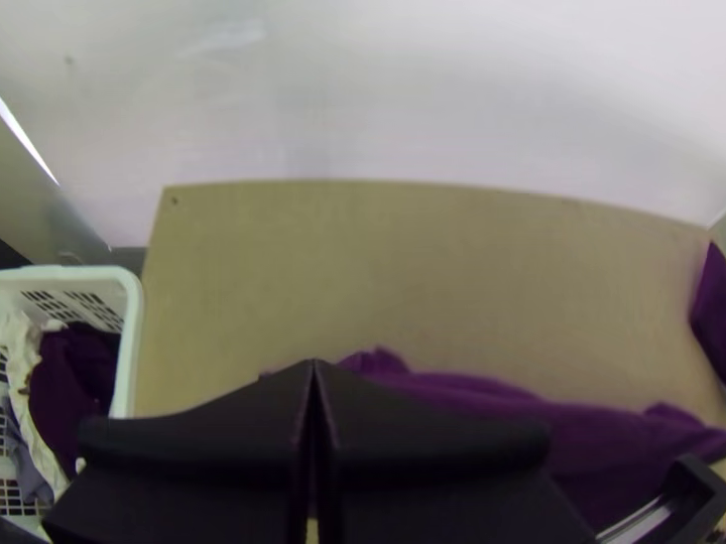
Measured from the camera, the farther of the white basket at pixel (x=135, y=344) and the spot at pixel (x=313, y=132) is the spot at pixel (x=313, y=132).
The spot at pixel (x=112, y=76) is farther from the camera than the spot at pixel (x=85, y=32) by 82 mm.
The spot at pixel (x=297, y=221) lies at roughly 411 mm from the camera.
The spot at pixel (x=407, y=308) has a depth from the camera of 376 mm.
Checking the spot at pixel (x=77, y=180) against the spot at pixel (x=579, y=103), the one with less depth is the spot at pixel (x=579, y=103).
Taking depth into account, the spot at pixel (x=77, y=180) and the white basket at pixel (x=135, y=344) are 501 mm apart.
